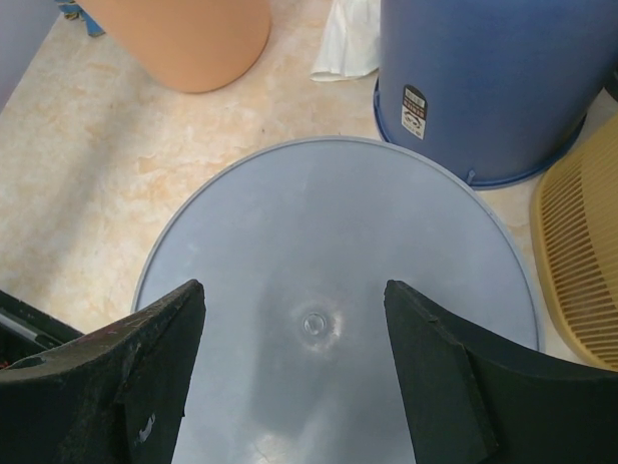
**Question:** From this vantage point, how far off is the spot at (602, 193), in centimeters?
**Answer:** 30.4 centimeters

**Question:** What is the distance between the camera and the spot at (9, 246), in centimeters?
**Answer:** 57.4 centimeters

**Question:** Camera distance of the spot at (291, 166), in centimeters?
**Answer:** 20.7 centimeters

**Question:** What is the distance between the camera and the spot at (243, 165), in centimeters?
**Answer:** 21.1 centimeters

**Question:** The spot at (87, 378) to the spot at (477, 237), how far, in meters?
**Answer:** 0.161 meters

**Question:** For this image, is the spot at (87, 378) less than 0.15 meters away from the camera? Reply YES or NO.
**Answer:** YES

